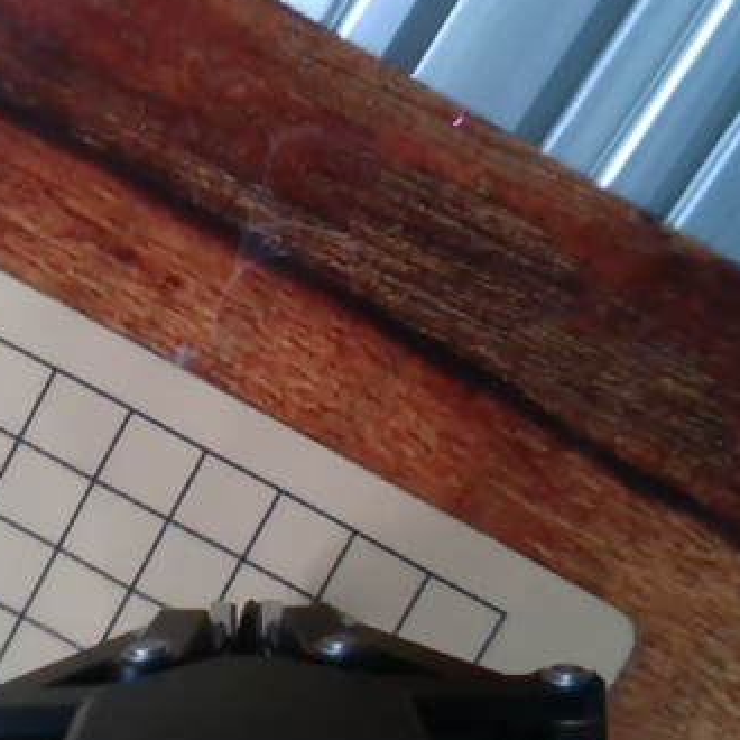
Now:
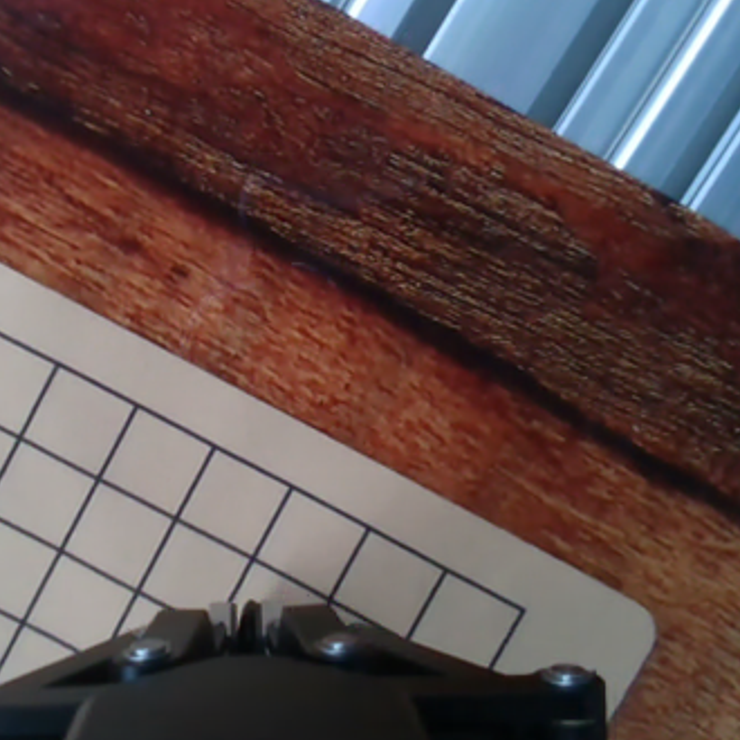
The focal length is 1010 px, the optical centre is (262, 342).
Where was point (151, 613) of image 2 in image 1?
[150, 612]
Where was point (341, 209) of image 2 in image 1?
[332, 223]
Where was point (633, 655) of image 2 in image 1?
[613, 660]
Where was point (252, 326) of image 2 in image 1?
[244, 335]
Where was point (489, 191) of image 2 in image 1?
[476, 207]
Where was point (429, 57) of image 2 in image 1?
[417, 76]
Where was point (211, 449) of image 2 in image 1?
[203, 453]
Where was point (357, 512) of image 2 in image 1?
[344, 516]
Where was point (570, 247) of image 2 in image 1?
[556, 263]
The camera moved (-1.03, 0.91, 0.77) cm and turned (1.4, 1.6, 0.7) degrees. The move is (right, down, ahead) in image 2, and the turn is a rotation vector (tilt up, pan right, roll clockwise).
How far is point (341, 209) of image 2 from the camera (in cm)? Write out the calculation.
Match in image 1: (332, 223)
Lens distortion: small
With the camera's turn undone = (332, 223) rotated by (-1.4, -1.6, -0.7) degrees = (302, 247)
Parallax in x = 302 - 341 = -39 px
Pixels from centre = 302 - 262 = 40 px
Depth = (focal length × move right - pixels from centre × move ahead) / parallax = (1010 × (-1.03) - 40 × 0.77) / (-39) = (-1040.3 - 30.8) / (-39) = -1071.1 / (-39) = 27.5 cm
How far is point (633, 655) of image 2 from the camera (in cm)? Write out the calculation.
Match in image 1: (613, 660)
Lens distortion: small
With the camera's turn undone = (613, 660) rotated by (-1.4, -1.6, -0.7) degrees = (588, 680)
Parallax in x = 588 - 633 = -45 px
Pixels from centre = 588 - 262 = 326 px
Depth = (focal length × move right - pixels from centre × move ahead) / parallax = (1010 × (-1.03) - 326 × 0.77) / (-45) = (-1040.3 - 251.02) / (-45) = -1291.32 / (-45) = 28.7 cm
